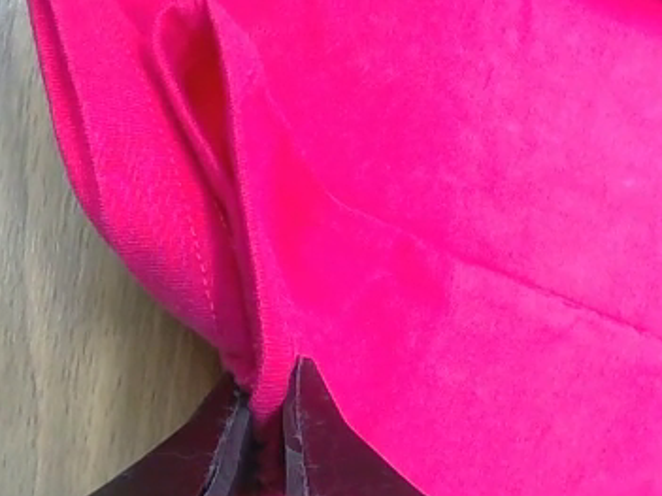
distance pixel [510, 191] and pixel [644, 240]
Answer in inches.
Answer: Close to 1.8 in.
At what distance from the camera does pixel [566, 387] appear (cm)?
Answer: It's about 21.0 cm away.
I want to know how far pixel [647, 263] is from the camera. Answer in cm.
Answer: Approximately 21.8 cm.
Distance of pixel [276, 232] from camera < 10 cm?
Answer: no
